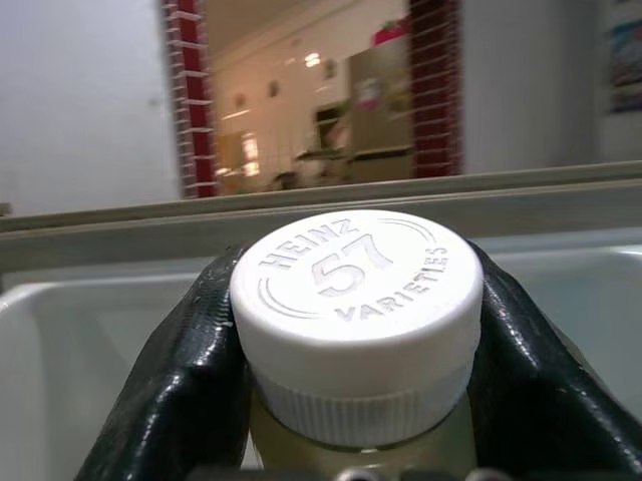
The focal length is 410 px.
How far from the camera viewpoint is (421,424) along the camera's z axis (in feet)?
0.199

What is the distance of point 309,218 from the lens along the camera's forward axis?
78 mm

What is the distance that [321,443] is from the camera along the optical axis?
0.063 m

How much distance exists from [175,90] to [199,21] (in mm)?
156

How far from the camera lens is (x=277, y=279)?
0.064 meters

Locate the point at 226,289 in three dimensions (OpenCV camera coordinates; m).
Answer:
(-0.017, 0.009, 0.071)

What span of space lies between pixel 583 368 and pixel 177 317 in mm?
64

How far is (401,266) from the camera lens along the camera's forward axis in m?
0.065

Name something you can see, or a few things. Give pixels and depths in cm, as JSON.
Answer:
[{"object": "bottle", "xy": [355, 320], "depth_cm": 5.7}]

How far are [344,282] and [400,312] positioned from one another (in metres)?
0.010

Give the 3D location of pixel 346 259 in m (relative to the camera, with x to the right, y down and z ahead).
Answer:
(0.004, 0.004, 0.068)

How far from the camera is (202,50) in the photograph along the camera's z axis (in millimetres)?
870

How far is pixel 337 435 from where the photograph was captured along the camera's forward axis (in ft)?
0.199

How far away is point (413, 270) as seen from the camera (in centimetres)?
6.4

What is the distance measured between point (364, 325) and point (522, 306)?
0.028 metres
